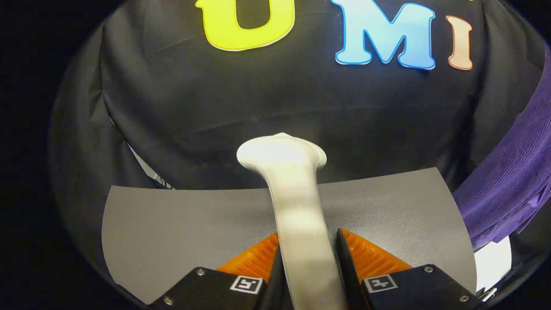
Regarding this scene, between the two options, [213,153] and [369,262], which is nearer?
[369,262]

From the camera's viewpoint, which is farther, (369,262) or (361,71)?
(361,71)

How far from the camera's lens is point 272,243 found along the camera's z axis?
0.408 ft

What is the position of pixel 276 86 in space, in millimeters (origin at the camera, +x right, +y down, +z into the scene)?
(-4, -247, 543)

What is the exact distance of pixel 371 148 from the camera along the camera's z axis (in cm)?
70.1

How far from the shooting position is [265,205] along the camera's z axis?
18.4 cm

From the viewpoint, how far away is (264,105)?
0.59 meters

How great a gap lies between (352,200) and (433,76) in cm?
66.0

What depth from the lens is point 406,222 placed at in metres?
0.14

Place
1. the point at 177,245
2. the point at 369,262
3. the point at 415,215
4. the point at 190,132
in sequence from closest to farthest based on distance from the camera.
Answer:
the point at 369,262 < the point at 415,215 < the point at 177,245 < the point at 190,132

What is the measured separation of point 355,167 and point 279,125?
422 millimetres

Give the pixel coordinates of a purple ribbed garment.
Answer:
[526,167]

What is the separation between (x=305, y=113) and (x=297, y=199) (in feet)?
1.69

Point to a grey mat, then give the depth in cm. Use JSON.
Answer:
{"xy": [173, 228], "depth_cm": 17.9}

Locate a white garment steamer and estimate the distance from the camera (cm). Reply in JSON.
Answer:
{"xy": [299, 212], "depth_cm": 13.7}

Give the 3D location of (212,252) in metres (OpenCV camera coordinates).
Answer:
(-0.069, 0.110, 0.155)

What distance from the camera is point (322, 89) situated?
0.54m

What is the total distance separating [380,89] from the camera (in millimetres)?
511

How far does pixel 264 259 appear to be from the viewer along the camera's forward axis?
10.2 centimetres

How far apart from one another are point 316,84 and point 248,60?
233 millimetres
